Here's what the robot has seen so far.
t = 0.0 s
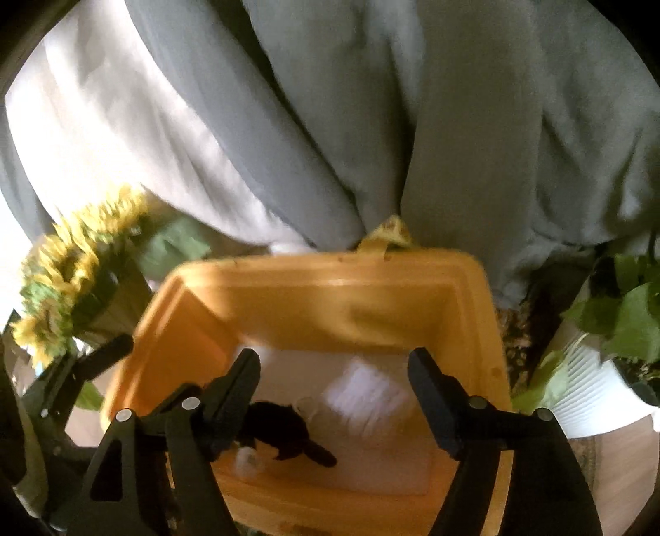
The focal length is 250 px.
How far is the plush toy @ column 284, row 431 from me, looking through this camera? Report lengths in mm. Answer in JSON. {"result_mm": 184}
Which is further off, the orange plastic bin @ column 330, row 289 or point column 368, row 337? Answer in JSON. {"result": "point column 368, row 337"}
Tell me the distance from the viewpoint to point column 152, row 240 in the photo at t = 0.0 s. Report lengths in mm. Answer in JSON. {"result_mm": 240}
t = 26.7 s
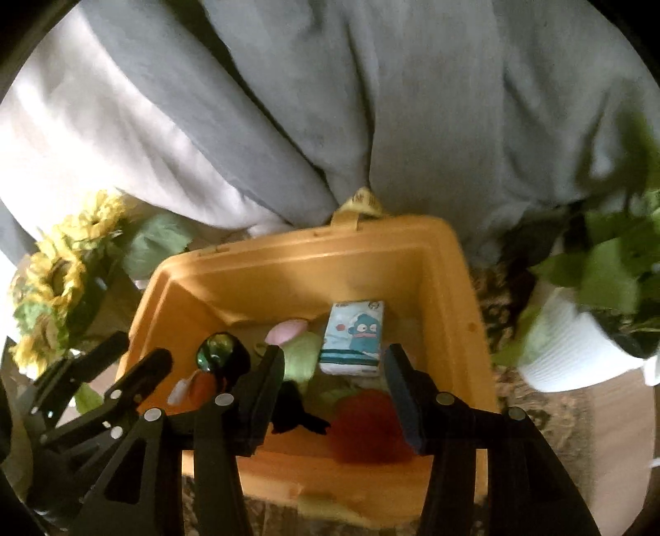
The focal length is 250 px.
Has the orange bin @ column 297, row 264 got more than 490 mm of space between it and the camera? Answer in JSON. {"result": false}
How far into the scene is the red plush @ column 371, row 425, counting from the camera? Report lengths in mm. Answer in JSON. {"result_mm": 171}
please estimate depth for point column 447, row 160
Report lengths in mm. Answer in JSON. {"result_mm": 158}
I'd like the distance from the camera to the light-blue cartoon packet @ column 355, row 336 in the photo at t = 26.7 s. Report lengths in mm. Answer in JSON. {"result_mm": 221}
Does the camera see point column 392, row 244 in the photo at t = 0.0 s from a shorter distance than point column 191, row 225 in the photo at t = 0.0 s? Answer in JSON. {"result": true}
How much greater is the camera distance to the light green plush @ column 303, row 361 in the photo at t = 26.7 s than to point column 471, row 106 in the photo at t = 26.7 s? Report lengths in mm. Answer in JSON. {"result_mm": 96}
